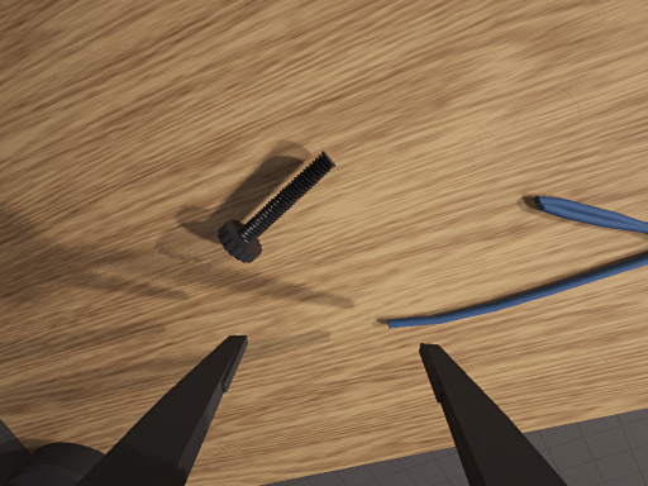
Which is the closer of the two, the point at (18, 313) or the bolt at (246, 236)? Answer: The bolt at (246, 236)
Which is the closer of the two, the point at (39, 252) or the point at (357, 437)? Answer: The point at (39, 252)
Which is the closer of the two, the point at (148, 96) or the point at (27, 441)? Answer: The point at (148, 96)
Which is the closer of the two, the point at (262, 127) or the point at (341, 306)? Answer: The point at (262, 127)
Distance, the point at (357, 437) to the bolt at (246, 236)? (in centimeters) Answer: 16.4 centimetres
